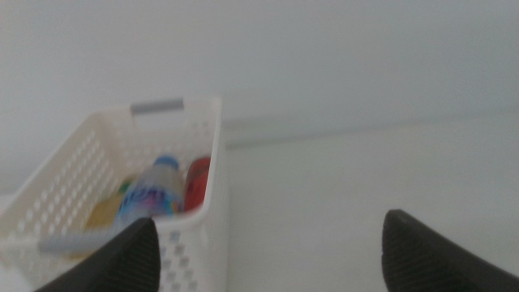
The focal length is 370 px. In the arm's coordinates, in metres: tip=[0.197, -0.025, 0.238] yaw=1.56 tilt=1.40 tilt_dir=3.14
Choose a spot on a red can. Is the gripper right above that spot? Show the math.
Red can: at (196, 180)
Where the gripper would land: below the picture
Gap right in the picture ≈ -0.091 m
Gap up in the picture ≈ 0.275 m
Picture right, in the arm's axes = (cos(yaw), sin(yaw)) = (cos(1.56), sin(1.56)) = (0.011, 1.000)
Picture up, in the arm's axes = (-sin(yaw), cos(yaw)) = (-1.000, 0.011)
Move = gap right × picture right + gap up × picture up = -0.091 × (0.011, 1.000) + 0.275 × (-1.000, 0.011) = (-0.276, -0.088) m
New position = tip + move = (0.197, -0.025) + (-0.276, -0.088) = (-0.079, -0.113) m
Distance to move = √((-0.276)² + (-0.088)²) = 0.290 m
Lined up (within 0.02 m)? 0.290 ≥ 0.02, so no
